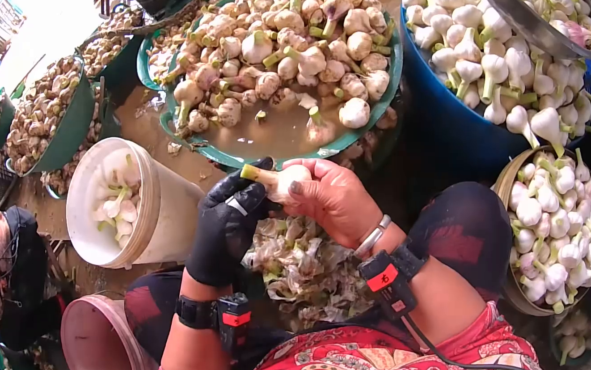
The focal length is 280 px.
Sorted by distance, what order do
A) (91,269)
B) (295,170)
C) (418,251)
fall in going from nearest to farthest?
(418,251) → (295,170) → (91,269)

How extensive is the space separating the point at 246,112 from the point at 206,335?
0.401 m

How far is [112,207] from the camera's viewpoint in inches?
23.66

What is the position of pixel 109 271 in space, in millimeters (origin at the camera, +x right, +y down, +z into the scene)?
(-760, 366, 896)

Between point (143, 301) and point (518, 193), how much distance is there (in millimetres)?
625

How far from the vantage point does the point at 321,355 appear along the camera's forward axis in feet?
0.908

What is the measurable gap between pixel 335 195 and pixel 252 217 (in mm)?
112

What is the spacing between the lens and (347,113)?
17.06 inches

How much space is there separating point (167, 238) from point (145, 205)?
0.143 meters

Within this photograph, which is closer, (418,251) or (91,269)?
(418,251)

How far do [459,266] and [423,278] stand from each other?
2.26 inches

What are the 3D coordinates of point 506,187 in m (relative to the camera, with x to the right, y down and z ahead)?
(0.354, 0.009, 0.360)

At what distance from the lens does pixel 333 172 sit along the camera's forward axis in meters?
0.318

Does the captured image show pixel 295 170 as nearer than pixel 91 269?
Yes

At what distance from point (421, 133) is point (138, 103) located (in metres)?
1.147

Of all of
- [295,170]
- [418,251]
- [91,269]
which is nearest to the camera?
[418,251]

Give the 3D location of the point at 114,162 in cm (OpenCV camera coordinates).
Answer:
(-50.8, -5.9, 64.6)

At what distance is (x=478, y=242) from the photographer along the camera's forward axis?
0.268 metres

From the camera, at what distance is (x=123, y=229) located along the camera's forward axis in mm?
650

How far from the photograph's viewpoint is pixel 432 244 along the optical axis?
308mm

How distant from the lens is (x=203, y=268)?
28.8 centimetres

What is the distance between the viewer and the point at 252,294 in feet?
2.196
